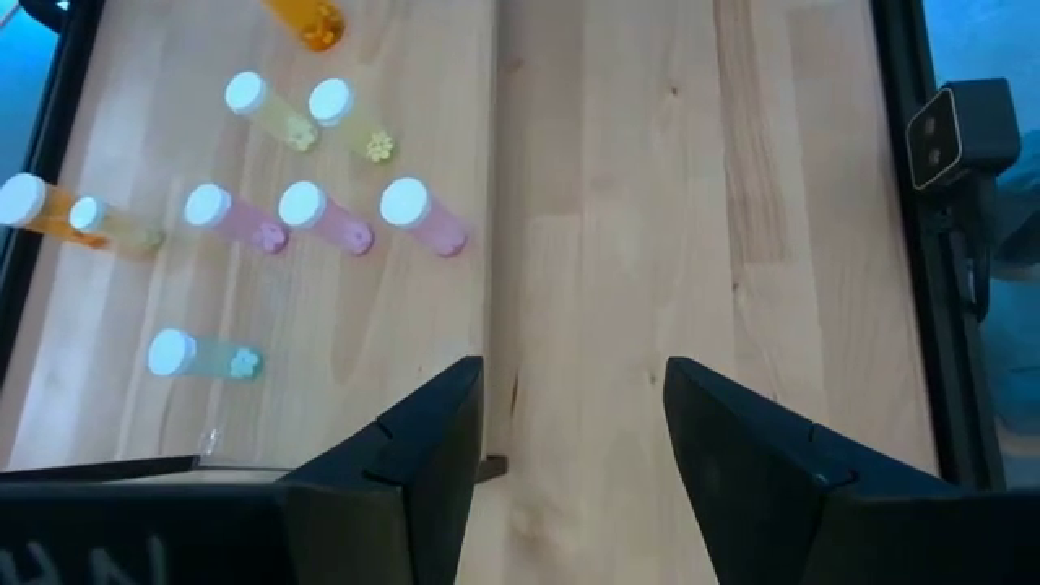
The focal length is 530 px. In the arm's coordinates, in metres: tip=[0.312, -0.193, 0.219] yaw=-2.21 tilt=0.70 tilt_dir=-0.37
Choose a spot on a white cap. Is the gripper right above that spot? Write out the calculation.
White cap: pixel (171, 350)
Where the gripper would land: (625, 444)
Error right in the picture ≈ -0.241 m
Error up in the picture ≈ 0.048 m
Picture right, in the arm's axes = (cos(yaw), sin(yaw)) = (cos(-2.21), sin(-2.21)) = (-0.597, -0.803)
Picture up, in the arm's axes = (-sin(yaw), cos(yaw)) = (0.803, -0.597)
Move = error right × picture right + error up × picture up = -0.241 × (-0.597, -0.803) + 0.048 × (0.803, -0.597) = (0.182, 0.165) m
Target = tip + move = (0.312, -0.193) + (0.182, 0.165) = (0.494, -0.028) m
Length of the move = √(0.182² + 0.165²) = 0.246 m
Lined up (within 0.02 m)? 0.246 ≥ 0.02, so no
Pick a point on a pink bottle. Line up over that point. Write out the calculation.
Pink bottle: pixel (413, 212)
Where the gripper would land: (625, 444)
Error right in the picture ≈ -0.096 m
Error up in the picture ≈ 0.111 m
Picture right, in the arm's axes = (cos(yaw), sin(yaw)) = (cos(-2.21), sin(-2.21)) = (-0.597, -0.803)
Picture up, in the arm's axes = (-sin(yaw), cos(yaw)) = (0.803, -0.597)
Move = error right × picture right + error up × picture up = -0.096 × (-0.597, -0.803) + 0.111 × (0.803, -0.597) = (0.146, 0.011) m
Target = tip + move = (0.312, -0.193) + (0.146, 0.011) = (0.458, -0.182) m
Length of the move = √(0.146² + 0.011²) = 0.146 m
Lined up already (within 0.02 m)? 0.146 ≥ 0.02, so no
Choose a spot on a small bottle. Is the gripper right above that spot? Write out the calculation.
Small bottle: pixel (254, 103)
Where the gripper would land: (625, 444)
Error right in the picture ≈ -0.209 m
Error up in the picture ≈ 0.200 m
Picture right, in the arm's axes = (cos(yaw), sin(yaw)) = (cos(-2.21), sin(-2.21)) = (-0.597, -0.803)
Picture up, in the arm's axes = (-sin(yaw), cos(yaw)) = (0.803, -0.597)
Move = error right × picture right + error up × picture up = -0.209 × (-0.597, -0.803) + 0.200 × (0.803, -0.597) = (0.285, 0.048) m
Target = tip + move = (0.312, -0.193) + (0.285, 0.048) = (0.597, -0.145) m
Length of the move = √(0.285² + 0.048²) = 0.289 m
Lined up (within 0.02 m)? 0.289 ≥ 0.02, so no
